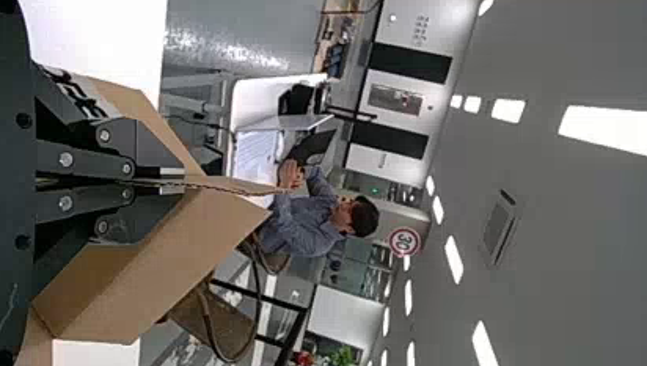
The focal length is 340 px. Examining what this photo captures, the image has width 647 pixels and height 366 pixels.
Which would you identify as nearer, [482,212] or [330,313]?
[482,212]

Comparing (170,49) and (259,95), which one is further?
(170,49)

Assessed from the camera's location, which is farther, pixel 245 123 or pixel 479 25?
pixel 479 25

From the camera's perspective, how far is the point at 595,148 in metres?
2.650

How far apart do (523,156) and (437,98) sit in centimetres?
604.9

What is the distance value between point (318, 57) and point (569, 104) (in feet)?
9.285

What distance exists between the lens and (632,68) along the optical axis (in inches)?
97.81

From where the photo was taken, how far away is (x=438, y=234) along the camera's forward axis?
691.6cm

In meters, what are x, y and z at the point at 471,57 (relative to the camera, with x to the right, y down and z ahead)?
(3.577, -3.037, 8.157)

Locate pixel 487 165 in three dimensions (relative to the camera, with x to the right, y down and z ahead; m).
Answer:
(2.446, -0.259, 5.069)

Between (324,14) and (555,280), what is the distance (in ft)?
12.205

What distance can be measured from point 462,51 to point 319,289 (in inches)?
340.85

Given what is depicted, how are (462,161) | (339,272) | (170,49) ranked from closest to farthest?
1. (170,49)
2. (462,161)
3. (339,272)

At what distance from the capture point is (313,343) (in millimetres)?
10647

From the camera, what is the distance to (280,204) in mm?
1692

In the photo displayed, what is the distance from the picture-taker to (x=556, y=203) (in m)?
2.994

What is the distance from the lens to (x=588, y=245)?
2456mm

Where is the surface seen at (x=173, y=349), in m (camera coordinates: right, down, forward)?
(-1.221, 1.357, 2.747)

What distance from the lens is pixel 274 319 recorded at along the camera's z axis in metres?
6.703

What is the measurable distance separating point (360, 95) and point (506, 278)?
745.7cm

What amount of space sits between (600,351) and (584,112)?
72.96 inches

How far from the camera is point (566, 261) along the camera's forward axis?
8.749ft

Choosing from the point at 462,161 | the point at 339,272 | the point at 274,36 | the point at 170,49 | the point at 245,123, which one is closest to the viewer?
the point at 245,123
